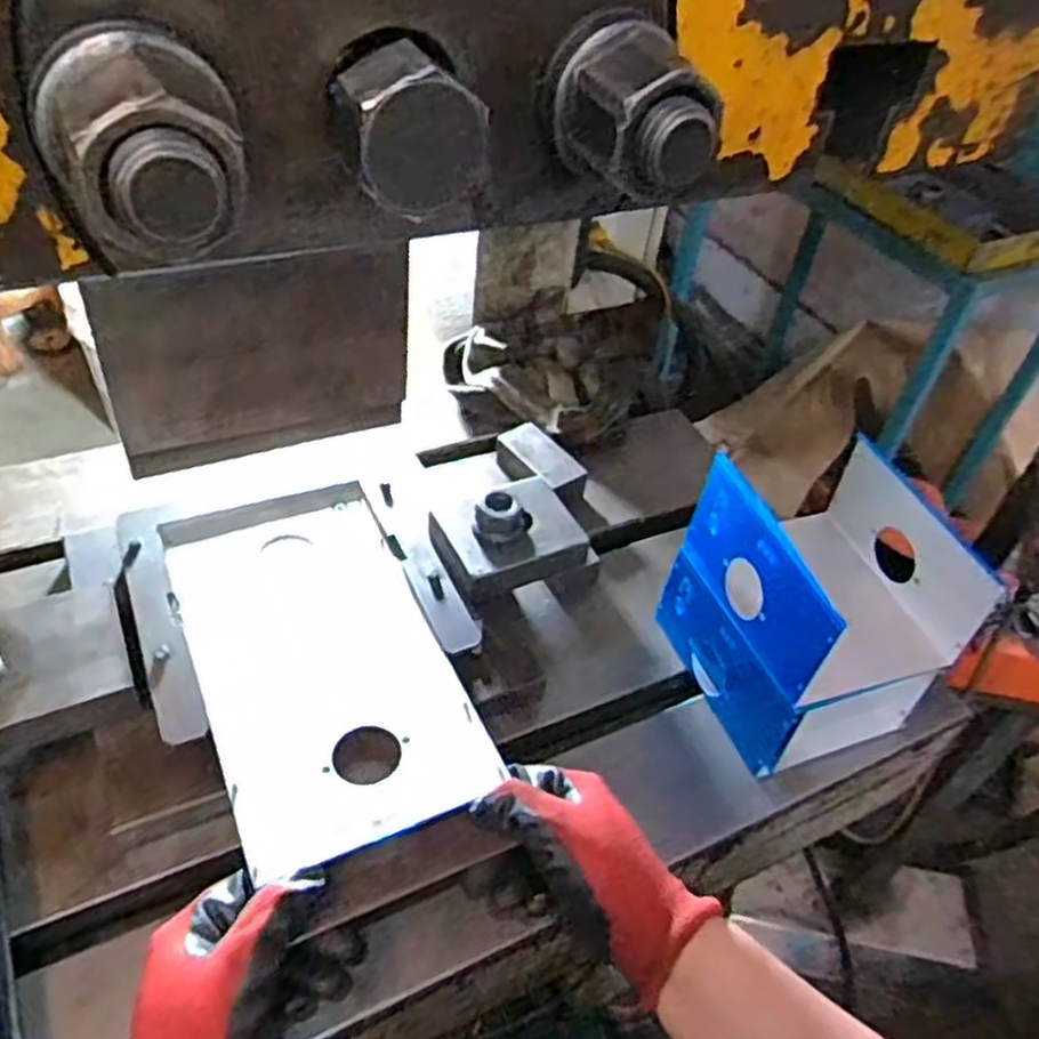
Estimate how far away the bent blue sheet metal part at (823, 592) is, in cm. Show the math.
Edges: (712, 460), (925, 693)
Real span ≈ 21.8 cm
Apparent span = √((925 − 712)² + (693 − 460)²) = 316 px
Focal length ≈ 840 px
Depth = focal length × real span ÷ apparent span = 840 × 21.8 ÷ 316 = 57.9 cm
